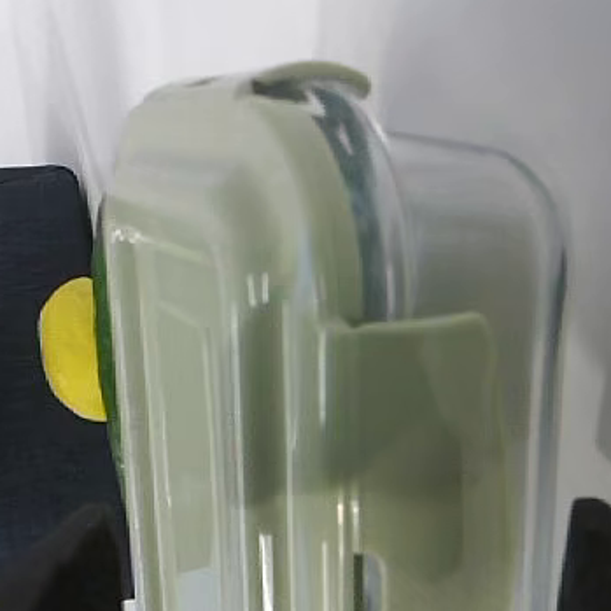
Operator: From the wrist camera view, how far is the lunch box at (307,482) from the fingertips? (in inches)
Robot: 0.5
